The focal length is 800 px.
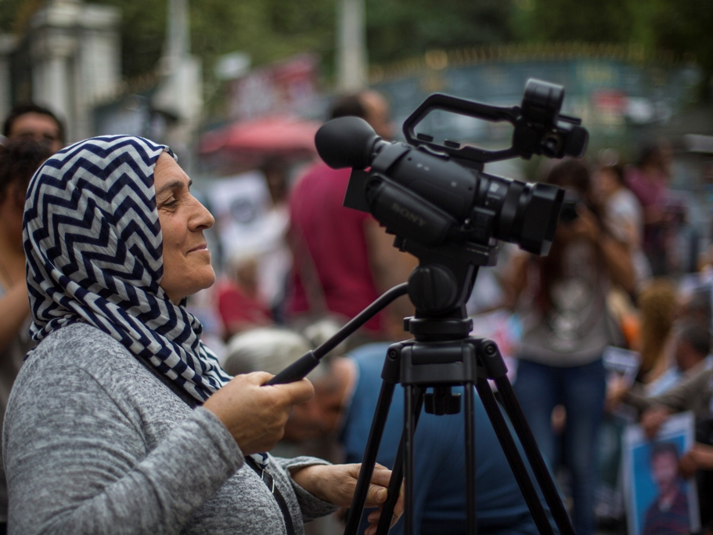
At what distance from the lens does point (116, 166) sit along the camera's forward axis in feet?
4.66

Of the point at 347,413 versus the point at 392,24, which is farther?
the point at 392,24

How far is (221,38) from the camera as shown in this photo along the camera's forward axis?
5032mm

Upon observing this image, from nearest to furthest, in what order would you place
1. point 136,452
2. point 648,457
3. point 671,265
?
point 136,452
point 648,457
point 671,265

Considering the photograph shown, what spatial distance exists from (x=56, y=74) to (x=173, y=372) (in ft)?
8.48

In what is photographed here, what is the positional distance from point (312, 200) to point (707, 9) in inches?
287

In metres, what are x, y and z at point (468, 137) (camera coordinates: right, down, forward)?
(2.31, -2.68, 16.54)

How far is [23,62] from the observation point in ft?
10.5

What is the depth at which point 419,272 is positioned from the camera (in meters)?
1.33

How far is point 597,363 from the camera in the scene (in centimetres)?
374

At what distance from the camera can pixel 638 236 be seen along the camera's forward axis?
265 inches

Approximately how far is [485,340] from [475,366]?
2.7 inches

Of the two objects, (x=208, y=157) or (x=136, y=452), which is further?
(x=208, y=157)

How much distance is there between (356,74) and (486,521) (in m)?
15.6

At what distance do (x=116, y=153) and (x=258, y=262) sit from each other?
490 centimetres

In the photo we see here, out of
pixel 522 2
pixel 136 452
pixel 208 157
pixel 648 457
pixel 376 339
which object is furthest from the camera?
pixel 522 2

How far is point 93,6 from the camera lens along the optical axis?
3417 millimetres

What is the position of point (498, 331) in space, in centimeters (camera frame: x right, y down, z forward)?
(86, 39, 486)

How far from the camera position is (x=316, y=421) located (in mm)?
2747

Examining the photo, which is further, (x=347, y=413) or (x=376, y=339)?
(x=376, y=339)

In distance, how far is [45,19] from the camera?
10.5 feet

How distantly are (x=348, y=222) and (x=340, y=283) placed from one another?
0.25 meters

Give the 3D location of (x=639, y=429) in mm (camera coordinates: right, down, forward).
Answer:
(1443, 825, 4090)
